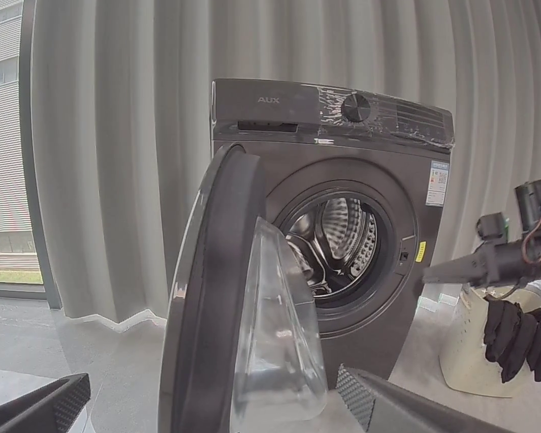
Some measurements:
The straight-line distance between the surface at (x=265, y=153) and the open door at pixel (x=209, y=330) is forty-four centimetres.
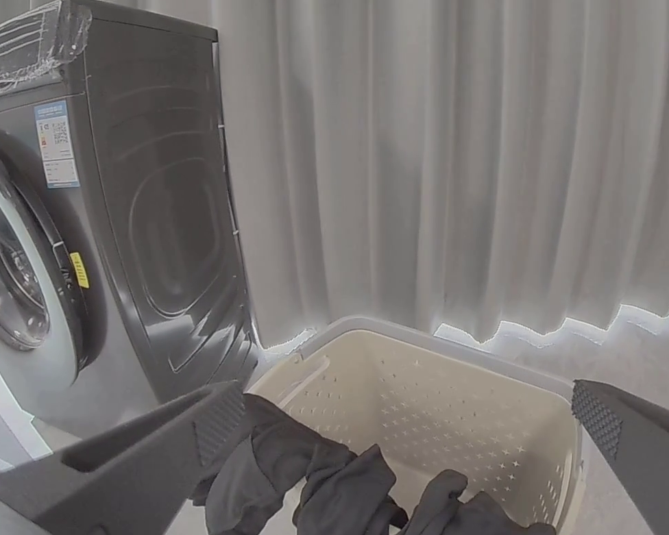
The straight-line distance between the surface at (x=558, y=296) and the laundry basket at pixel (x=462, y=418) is fifty-six centimetres.
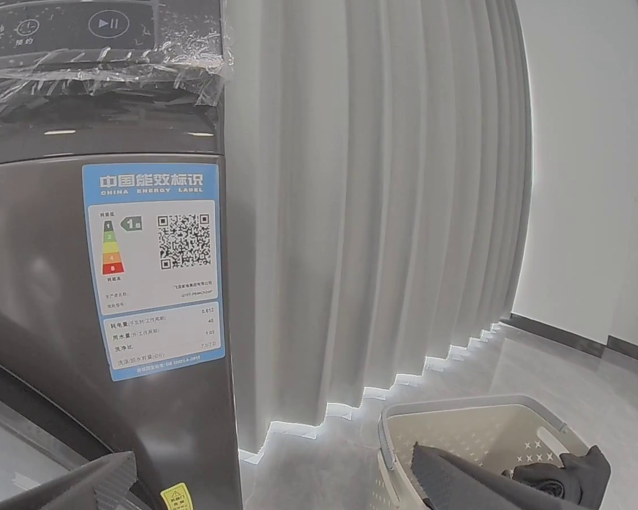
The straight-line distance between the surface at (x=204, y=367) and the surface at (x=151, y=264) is seven centimetres.
